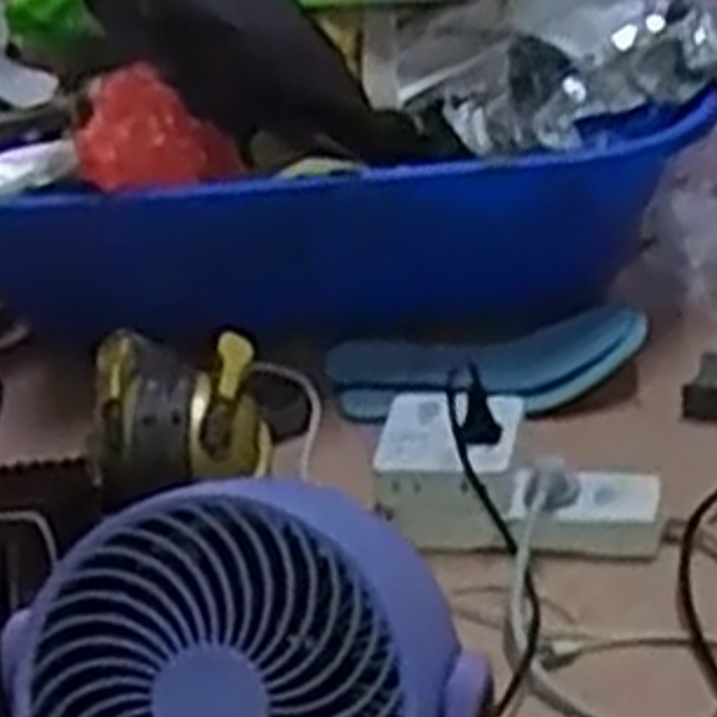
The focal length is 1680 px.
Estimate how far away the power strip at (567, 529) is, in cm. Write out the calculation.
Edge pixels: (381, 508), (666, 517)
Actual size: about 17.3 cm
Size in the image = sqrt((666 - 381)^2 + (517 - 508)^2) = 285 px
Depth = focal length * actual size / size in the image = 1680 * 17.3 / 285 = 102.0 cm
